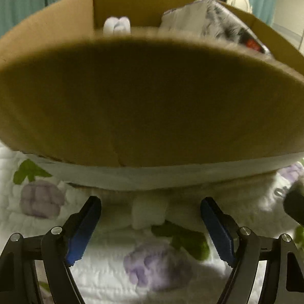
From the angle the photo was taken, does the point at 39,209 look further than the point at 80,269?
Yes

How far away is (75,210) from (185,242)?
82 mm

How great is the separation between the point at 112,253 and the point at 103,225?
0.067 ft

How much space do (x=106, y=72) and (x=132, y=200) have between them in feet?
0.293

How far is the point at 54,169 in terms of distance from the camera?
86 millimetres

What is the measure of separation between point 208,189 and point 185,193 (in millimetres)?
18

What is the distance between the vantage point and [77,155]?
69 millimetres

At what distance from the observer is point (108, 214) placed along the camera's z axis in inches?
3.94

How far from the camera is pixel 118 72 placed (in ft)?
0.111

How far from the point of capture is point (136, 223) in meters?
0.097

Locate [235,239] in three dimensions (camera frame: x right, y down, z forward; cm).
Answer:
(4.2, 4.3, 6.2)

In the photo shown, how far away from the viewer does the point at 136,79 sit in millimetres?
36

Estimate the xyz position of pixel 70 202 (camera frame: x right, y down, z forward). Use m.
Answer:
(-0.061, 0.038, 0.103)

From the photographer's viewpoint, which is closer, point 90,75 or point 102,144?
point 90,75

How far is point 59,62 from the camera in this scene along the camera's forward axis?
2.9cm

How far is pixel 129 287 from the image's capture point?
2.78 inches

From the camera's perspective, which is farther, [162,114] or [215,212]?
[215,212]
